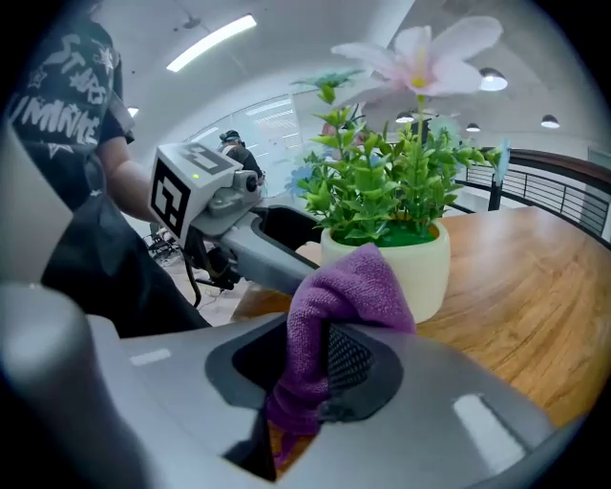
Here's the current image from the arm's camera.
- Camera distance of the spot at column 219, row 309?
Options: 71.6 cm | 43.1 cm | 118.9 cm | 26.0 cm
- 118.9 cm
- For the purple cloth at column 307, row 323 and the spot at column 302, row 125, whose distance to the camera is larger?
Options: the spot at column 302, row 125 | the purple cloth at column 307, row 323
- the spot at column 302, row 125
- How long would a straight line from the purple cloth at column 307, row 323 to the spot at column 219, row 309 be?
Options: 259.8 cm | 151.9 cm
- 151.9 cm
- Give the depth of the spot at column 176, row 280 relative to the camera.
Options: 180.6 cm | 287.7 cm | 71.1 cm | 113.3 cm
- 180.6 cm
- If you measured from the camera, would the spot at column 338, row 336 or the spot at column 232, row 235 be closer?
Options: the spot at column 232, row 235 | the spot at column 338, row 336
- the spot at column 338, row 336
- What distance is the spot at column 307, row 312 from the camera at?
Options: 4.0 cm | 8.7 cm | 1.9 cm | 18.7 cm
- 8.7 cm
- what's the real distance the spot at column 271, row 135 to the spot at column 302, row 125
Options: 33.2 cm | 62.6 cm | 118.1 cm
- 62.6 cm
